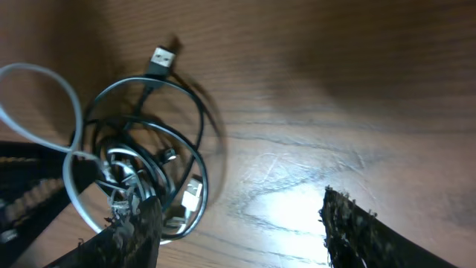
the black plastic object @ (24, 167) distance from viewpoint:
0.149 m
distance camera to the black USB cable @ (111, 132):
0.217 m
